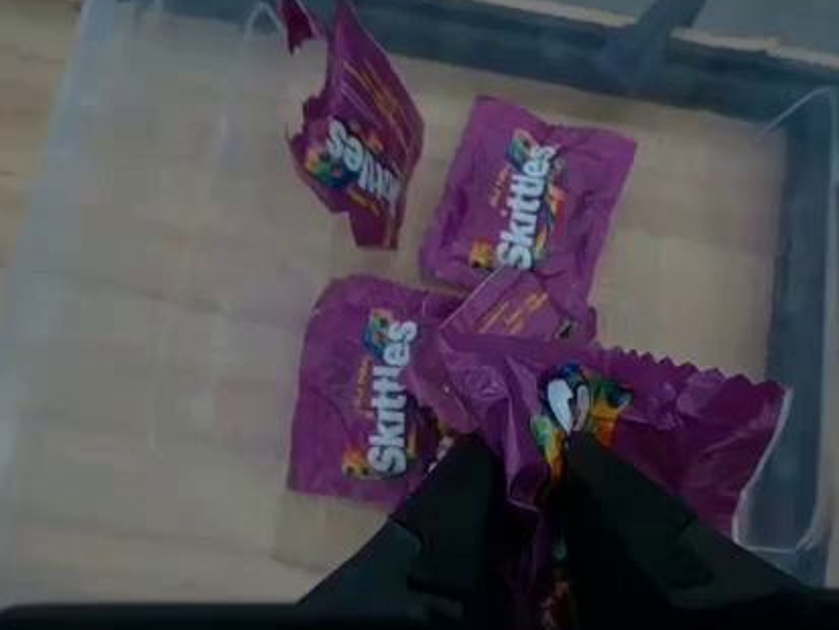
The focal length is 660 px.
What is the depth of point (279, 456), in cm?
26.1
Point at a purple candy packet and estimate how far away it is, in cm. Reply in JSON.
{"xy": [364, 435], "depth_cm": 25.0}
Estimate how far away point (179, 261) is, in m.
0.276
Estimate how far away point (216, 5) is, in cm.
29.8
